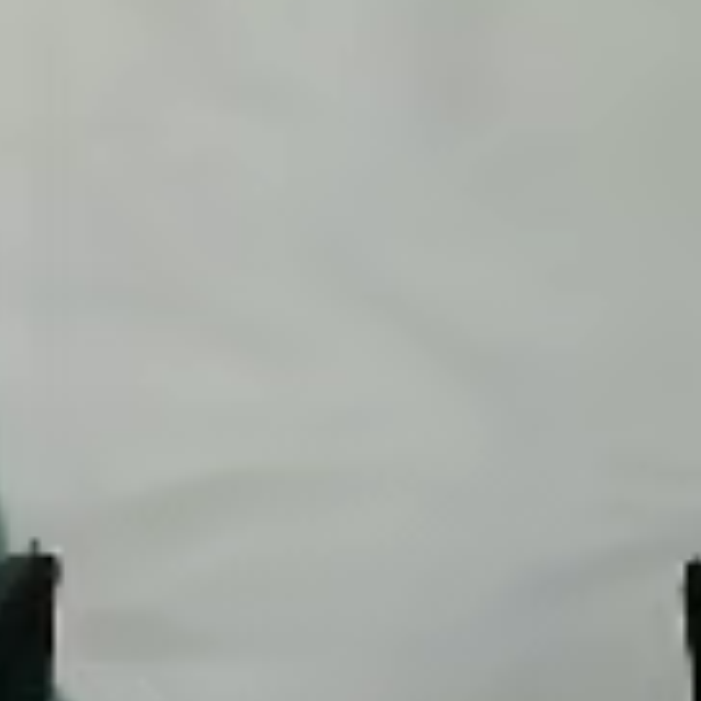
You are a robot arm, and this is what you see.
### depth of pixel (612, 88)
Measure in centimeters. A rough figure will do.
Estimated at 37 cm.

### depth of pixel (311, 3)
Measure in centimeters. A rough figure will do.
Estimated at 32 cm.

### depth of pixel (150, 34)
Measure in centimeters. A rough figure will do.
Estimated at 30 cm.

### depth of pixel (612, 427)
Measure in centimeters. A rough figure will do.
Estimated at 42 cm.

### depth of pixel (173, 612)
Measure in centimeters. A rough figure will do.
Estimated at 37 cm.

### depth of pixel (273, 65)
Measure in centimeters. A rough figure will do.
Estimated at 32 cm.

